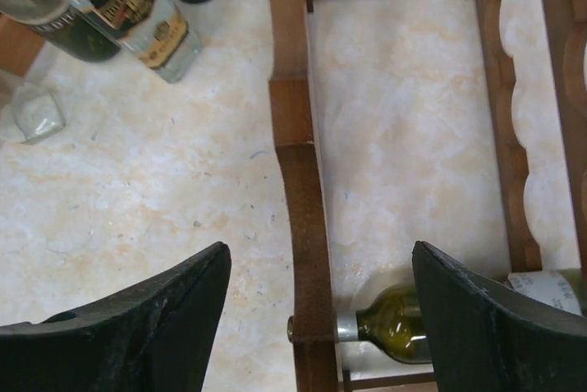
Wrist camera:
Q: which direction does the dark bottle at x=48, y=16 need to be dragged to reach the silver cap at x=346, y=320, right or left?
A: right
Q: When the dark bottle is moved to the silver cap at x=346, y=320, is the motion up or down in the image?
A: down
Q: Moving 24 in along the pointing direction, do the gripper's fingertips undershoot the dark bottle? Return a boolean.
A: false
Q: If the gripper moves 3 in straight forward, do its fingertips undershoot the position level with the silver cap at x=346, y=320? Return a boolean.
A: false
